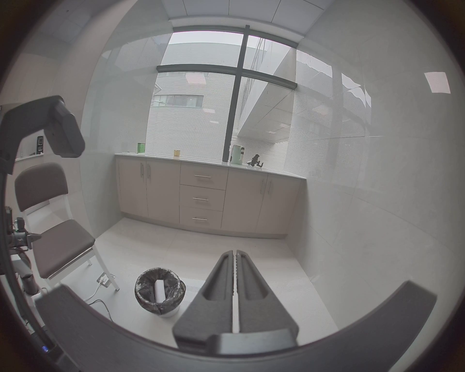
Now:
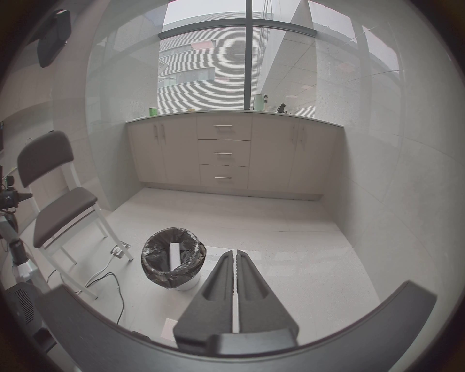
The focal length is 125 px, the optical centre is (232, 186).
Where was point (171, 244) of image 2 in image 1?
[157, 281]
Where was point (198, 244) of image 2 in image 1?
[179, 282]
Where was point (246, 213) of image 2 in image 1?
[218, 251]
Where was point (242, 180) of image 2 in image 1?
[216, 222]
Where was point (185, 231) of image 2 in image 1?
[169, 271]
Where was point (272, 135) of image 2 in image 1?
[244, 186]
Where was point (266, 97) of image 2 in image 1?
[243, 149]
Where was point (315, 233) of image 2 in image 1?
[277, 269]
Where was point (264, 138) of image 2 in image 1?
[236, 189]
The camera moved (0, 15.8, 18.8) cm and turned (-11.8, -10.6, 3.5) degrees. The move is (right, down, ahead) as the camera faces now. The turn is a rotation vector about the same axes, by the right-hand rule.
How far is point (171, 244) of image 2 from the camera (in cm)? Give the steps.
In image 1: (157, 281)
Lens distortion: too large to triangulate
Depth ~ 50.0 cm
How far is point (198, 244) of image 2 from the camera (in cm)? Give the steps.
In image 1: (179, 282)
Lens distortion: too large to triangulate
Depth ~ 46.6 cm
